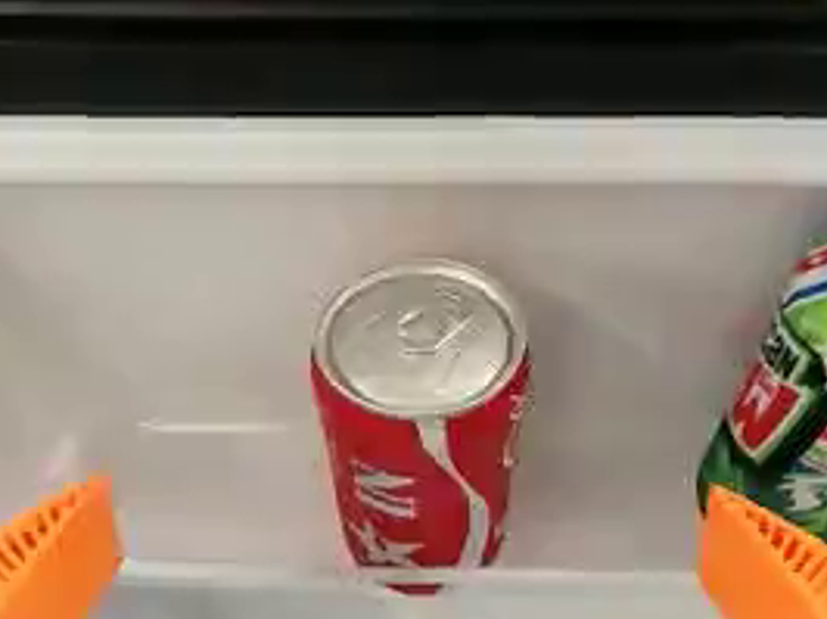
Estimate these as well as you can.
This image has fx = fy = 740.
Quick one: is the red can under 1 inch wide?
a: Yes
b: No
b

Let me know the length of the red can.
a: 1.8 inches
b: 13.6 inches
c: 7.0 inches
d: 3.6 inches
d

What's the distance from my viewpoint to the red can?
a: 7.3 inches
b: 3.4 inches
a

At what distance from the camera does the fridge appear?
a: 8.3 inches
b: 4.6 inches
a

